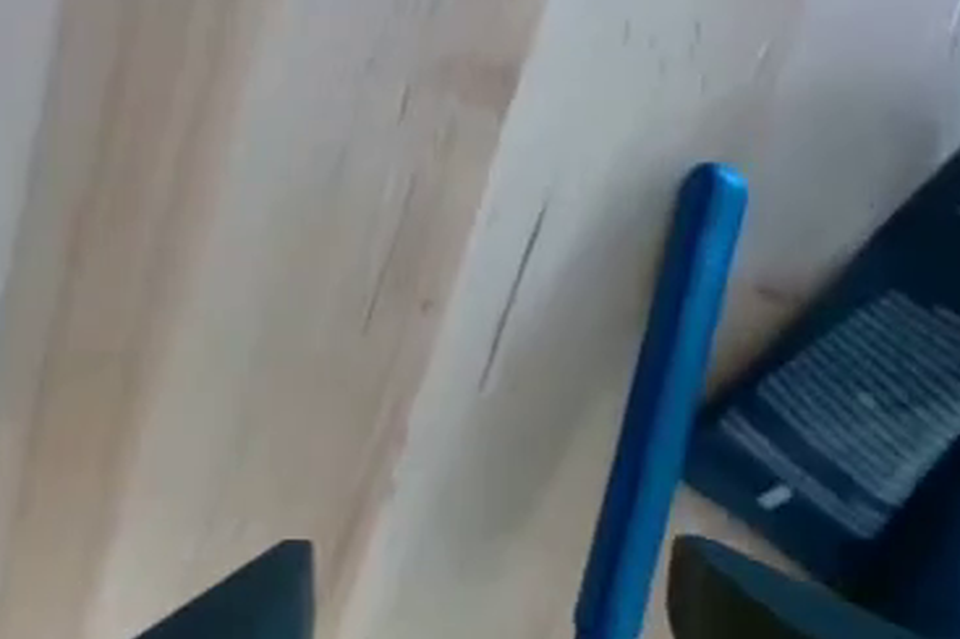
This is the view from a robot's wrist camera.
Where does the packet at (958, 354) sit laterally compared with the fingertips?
Approximately 7.9 centimetres to the right.
